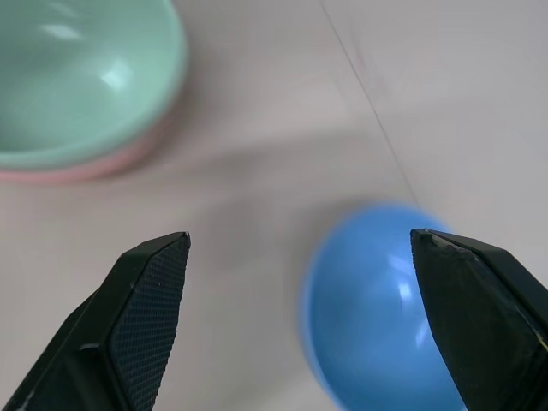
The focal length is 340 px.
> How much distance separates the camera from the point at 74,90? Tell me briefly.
I'd say 20.3 centimetres.
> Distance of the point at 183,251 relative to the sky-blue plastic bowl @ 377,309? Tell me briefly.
They're about 17.7 centimetres apart.
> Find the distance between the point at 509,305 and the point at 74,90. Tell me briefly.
Roughly 23.2 centimetres in a straight line.
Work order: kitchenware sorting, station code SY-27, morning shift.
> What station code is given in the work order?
The station code is SY-27.
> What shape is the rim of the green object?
Round and curved
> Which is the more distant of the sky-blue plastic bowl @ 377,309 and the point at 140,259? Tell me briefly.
The sky-blue plastic bowl @ 377,309 lies farther out.
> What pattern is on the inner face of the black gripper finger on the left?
Grid
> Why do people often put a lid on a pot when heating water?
A lid keeps heat in, so the water boils sooner.
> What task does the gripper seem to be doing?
Picking up or stacking bowls
